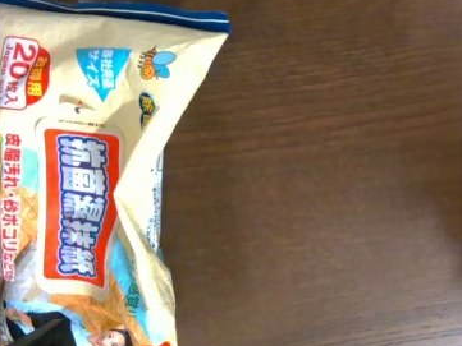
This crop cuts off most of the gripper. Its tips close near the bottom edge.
Q1. need to line the fingers up with the packet @ (101, 64), which way, left or right?
A1. Left

Q2. How far forward, along the gripper's axis, is the packet @ (101, 64) from the tips of the jaws? Use centimetres. Round it. Write numbers in words.
A2. Fourteen centimetres

Q3. How far up or down in the gripper frame must the TCP shift to be aligned with the packet @ (101, 64)? Use centimetres. Round it. Write numbers in words.
A3. Up by four centimetres

